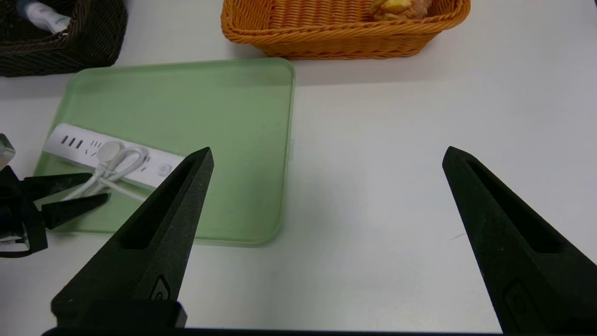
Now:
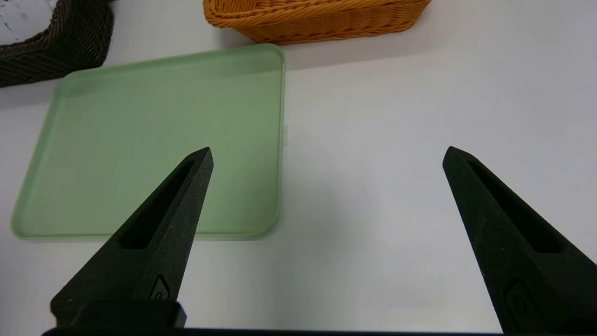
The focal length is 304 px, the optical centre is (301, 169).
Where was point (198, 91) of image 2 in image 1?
[209, 98]
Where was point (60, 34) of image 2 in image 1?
[78, 34]
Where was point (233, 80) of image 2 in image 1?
[244, 90]
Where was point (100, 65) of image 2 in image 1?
[112, 64]
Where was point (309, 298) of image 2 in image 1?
[306, 307]
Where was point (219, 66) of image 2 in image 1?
[230, 75]
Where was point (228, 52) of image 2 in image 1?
[240, 62]
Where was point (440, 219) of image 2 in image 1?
[432, 240]
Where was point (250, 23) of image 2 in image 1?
[266, 41]
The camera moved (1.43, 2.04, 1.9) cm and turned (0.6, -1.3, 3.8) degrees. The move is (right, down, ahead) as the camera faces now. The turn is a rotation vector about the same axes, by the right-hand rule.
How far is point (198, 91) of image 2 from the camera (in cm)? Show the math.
Match in image 1: (209, 98)
Lens distortion: small
With the camera's turn undone = (209, 98) rotated by (-0.6, 1.3, -3.8) degrees = (212, 108)
Parallax in y = 108 - 91 = 17 px
Pixels from centre = 108 - 169 = -61 px
Depth = (focal length * move down - pixels from centre * move ahead) / parallax = (304 * 2.04 - (-61) * 1.9) / 17 = (620.16 - (-115.9)) / 17 = 736.06 / 17 = 43.3 cm
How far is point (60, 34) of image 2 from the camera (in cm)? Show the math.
Match in image 1: (78, 34)
Lens distortion: small
With the camera's turn undone = (78, 34) rotated by (-0.6, 1.3, -3.8) degrees = (81, 54)
Parallax in x = 81 - 60 = 21 px
Pixels from centre = 81 - 301 = -220 px
Depth = (focal length * move right - pixels from centre * move ahead) / parallax = (304 * 1.43 - (-220) * 1.9) / 21 = (434.72 - (-418)) / 21 = 852.72 / 21 = 40.6 cm
